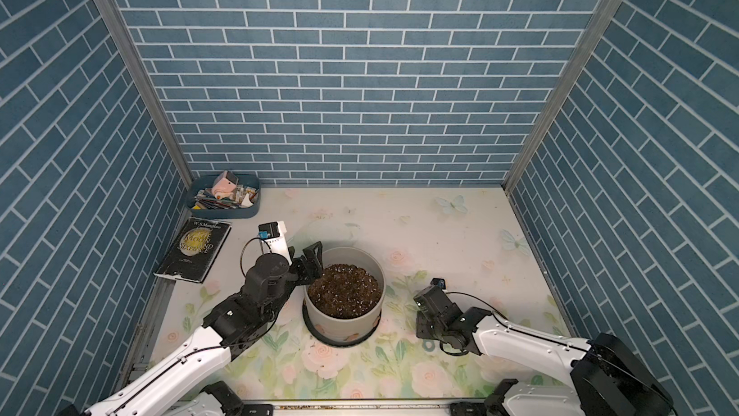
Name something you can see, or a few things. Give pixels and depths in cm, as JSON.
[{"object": "white ceramic pot with soil", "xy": [346, 304], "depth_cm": 82.7}, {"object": "teal tray with clutter", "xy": [225, 194], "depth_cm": 113.0}, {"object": "black book gold cover", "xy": [194, 249], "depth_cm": 103.5}]
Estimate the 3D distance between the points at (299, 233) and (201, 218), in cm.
33.5
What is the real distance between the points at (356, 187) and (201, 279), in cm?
63.5
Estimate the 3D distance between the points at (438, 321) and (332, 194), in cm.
64.4
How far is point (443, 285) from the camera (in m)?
0.818
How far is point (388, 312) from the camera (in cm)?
92.6
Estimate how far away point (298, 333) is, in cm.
88.7
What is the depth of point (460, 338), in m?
0.631
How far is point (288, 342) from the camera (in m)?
0.872
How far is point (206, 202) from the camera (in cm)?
115.2
